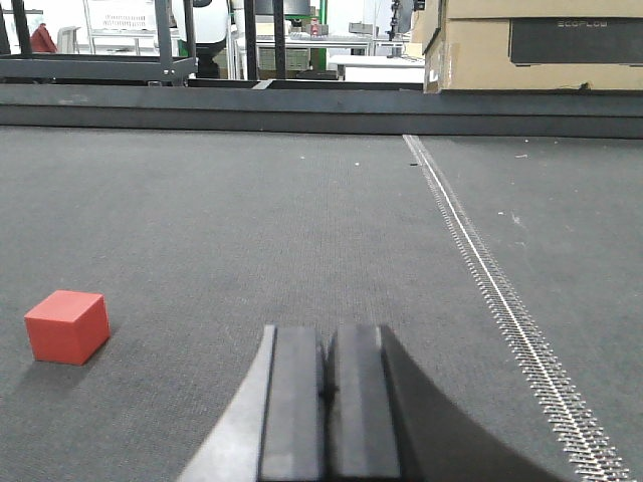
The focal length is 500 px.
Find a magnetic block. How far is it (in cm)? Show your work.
Position in the image: (67, 326)
Edges: (67, 290), (67, 364)
Span in the image = 364 - 290 = 74 px
True span ≈ 5.0 cm
Depth = focal length × true span / span in the image = 500 × 5.0 / 74 = 33.8 cm
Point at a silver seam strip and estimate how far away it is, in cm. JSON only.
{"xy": [493, 276], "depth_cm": 44.6}
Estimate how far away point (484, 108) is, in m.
0.918
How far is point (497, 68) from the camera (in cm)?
88.3
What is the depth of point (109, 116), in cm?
96.1
